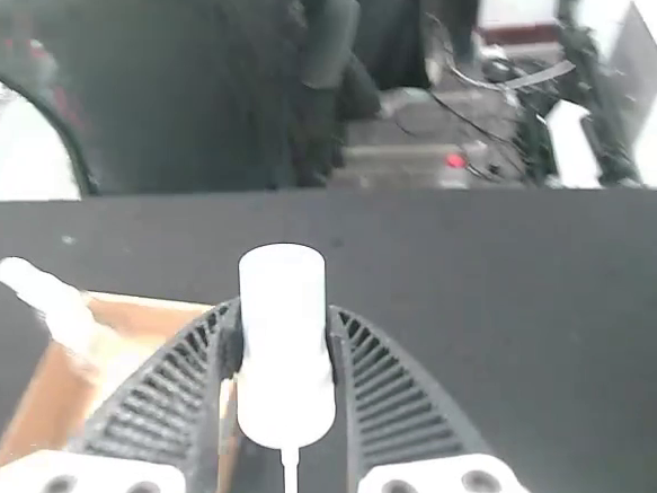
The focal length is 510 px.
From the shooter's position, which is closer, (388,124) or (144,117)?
(144,117)

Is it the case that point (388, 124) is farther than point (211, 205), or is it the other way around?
point (388, 124)

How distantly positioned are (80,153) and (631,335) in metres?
0.694

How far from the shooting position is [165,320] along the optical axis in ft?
1.403

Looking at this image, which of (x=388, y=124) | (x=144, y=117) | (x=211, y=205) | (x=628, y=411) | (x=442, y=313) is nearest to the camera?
(x=628, y=411)

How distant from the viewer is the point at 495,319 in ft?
1.335

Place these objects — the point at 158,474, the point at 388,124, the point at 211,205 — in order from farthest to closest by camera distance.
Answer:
the point at 388,124
the point at 211,205
the point at 158,474

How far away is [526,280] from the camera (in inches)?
16.52

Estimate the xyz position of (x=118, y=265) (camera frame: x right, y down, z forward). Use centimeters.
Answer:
(-20.9, 1.9, 50.4)

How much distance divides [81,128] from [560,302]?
1.986 feet

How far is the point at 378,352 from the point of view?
0.109 m

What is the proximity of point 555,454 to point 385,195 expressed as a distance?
0.253 meters

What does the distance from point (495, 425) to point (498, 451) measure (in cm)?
1.7

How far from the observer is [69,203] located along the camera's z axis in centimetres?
56.4

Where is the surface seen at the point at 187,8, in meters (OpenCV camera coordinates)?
(-0.140, -0.237, 0.501)

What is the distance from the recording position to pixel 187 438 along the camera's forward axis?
0.086 metres

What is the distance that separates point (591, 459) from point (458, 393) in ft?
0.299

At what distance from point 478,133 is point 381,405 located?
1358 millimetres

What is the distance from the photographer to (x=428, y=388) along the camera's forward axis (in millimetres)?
98

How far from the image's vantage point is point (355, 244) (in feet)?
1.538

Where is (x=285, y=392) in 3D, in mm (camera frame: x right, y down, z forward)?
(-10, 35, 125)

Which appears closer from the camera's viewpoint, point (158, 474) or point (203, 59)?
point (158, 474)

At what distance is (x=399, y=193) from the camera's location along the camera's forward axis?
0.491 meters
